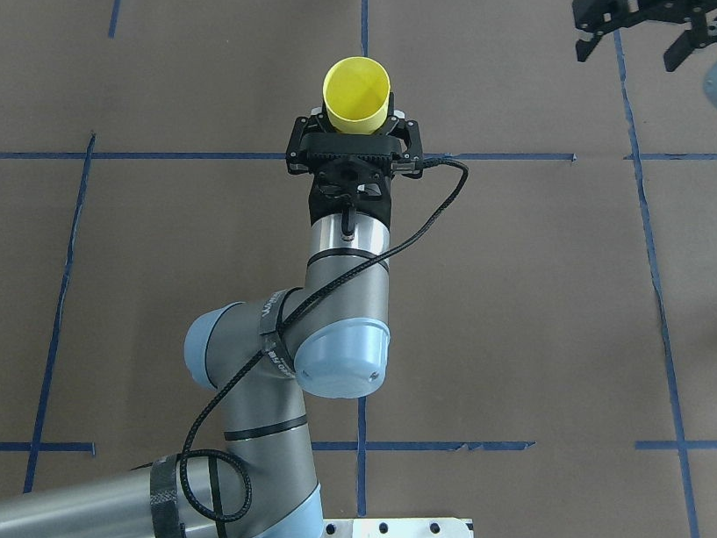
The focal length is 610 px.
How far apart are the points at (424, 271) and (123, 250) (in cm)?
41.4
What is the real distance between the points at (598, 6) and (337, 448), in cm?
56.9
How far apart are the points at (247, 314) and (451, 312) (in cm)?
34.7
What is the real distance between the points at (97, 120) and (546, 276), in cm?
68.8
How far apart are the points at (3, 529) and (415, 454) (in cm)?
43.8
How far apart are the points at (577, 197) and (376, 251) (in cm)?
44.4
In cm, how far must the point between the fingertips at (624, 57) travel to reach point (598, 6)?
9.8
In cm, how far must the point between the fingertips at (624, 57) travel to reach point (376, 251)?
30.7
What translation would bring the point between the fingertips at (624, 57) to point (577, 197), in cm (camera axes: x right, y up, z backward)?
4.8, -12.1, -28.4
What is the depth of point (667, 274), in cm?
83.4
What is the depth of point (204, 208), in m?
0.866
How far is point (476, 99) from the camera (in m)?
0.931
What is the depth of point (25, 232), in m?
0.853
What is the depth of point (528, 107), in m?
0.931
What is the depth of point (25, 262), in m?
0.833
